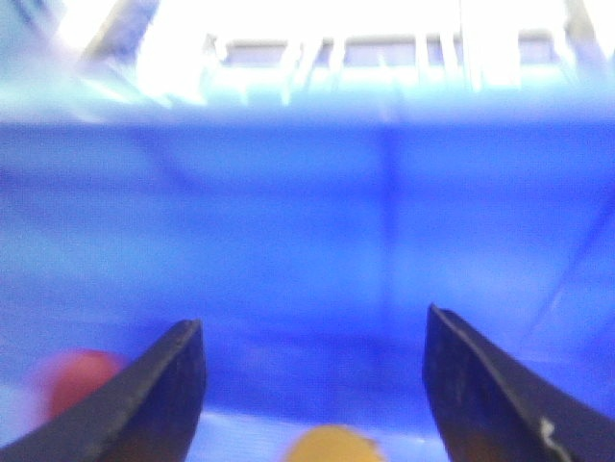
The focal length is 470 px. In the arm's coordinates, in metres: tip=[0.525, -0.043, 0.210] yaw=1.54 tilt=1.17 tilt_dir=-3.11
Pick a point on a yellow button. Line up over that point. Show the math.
Yellow button: at (332, 446)
Going straight down, the gripper lands at: (341, 452)
Offset right in the image ≈ -0.004 m
Offset up in the image ≈ 0.002 m
Image right, in the arm's axes = (cos(yaw), sin(yaw)) = (cos(1.54), sin(1.54)) = (0.031, 1.000)
Image up, in the arm's axes = (-sin(yaw), cos(yaw)) = (-1.000, 0.031)
Move = offset right × image right + offset up × image up = -0.004 × (0.031, 1.000) + 0.002 × (-1.000, 0.031) = (-0.002, -0.004) m
New position = tip + move = (0.525, -0.043) + (-0.002, -0.004) = (0.523, -0.047) m
Distance to move = √((-0.002)² + (-0.004)²) = 0.004 m
Lined up before moving (within 0.02 m)? 0.004 < 0.02, so yes
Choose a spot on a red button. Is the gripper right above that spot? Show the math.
Red button: at (72, 380)
Going straight down, the gripper lands at: (341, 452)
Offset right in the image ≈ -0.107 m
Offset up in the image ≈ 0.034 m
Image right, in the arm's axes = (cos(yaw), sin(yaw)) = (cos(1.54), sin(1.54)) = (0.031, 1.000)
Image up, in the arm's axes = (-sin(yaw), cos(yaw)) = (-1.000, 0.031)
Move = offset right × image right + offset up × image up = -0.107 × (0.031, 1.000) + 0.034 × (-1.000, 0.031) = (-0.037, -0.106) m
New position = tip + move = (0.525, -0.043) + (-0.037, -0.106) = (0.488, -0.149) m
Distance to move = √((-0.037)² + (-0.106)²) = 0.112 m
Lined up (within 0.02 m)? 0.112 ≥ 0.02, so no
